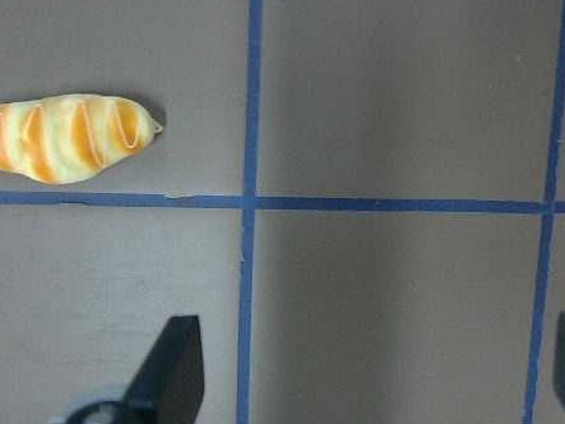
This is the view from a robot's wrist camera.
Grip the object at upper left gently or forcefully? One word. gently
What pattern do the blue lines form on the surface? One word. grid
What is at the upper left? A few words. a bread loaf, possibly a toy
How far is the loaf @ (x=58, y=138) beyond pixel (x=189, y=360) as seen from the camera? Approximately 278 mm.
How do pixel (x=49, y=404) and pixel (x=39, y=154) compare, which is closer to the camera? Pixel (x=39, y=154).
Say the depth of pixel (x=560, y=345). Approximately 138 mm.
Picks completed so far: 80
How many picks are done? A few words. 80 picks
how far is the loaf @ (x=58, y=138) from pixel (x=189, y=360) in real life Approximately 319 mm.
